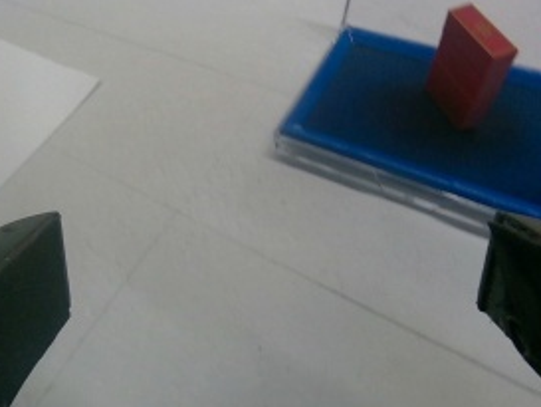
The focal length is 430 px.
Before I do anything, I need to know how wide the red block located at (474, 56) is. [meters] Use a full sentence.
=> Width-wise, the red block located at (474, 56) comes in at 0.03 meters.
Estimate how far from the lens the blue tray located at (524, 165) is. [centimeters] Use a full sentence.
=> The estimated depth of the blue tray located at (524, 165) from the camera is 18 centimeters.
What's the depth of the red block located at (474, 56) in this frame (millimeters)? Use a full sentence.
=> The distance between the lens and the red block located at (474, 56) is 170 millimeters.
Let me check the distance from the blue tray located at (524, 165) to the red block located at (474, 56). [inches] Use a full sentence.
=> The real-world distance between the blue tray located at (524, 165) and the red block located at (474, 56) is approximately 2 inches.
